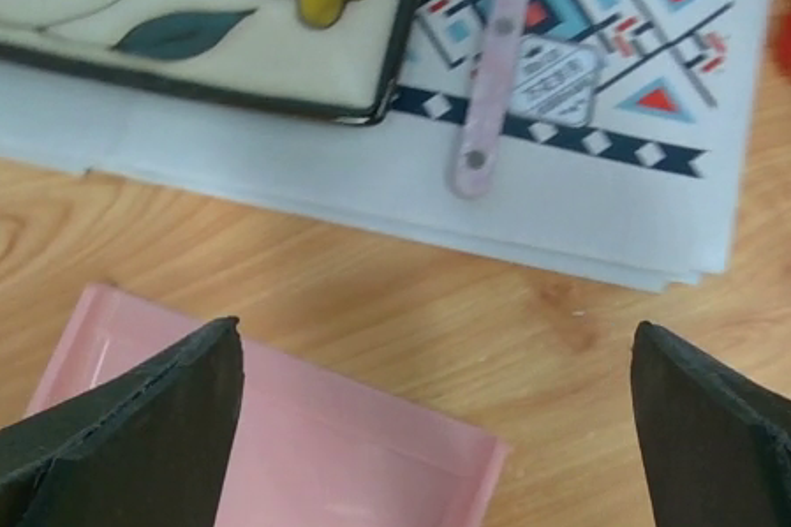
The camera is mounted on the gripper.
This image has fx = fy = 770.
Question: To separate the pink dustpan at (363, 475) from the pink-handled knife at (487, 104) by inserting the gripper between them, on which side of the pink dustpan at (363, 475) does it enter in the image, left or right?
Answer: Right.

Question: If a tool sweeps the pink dustpan at (363, 475) leftward in the camera image, does the pink dustpan at (363, 475) get closer to the pink-handled knife at (487, 104)?
Answer: No.

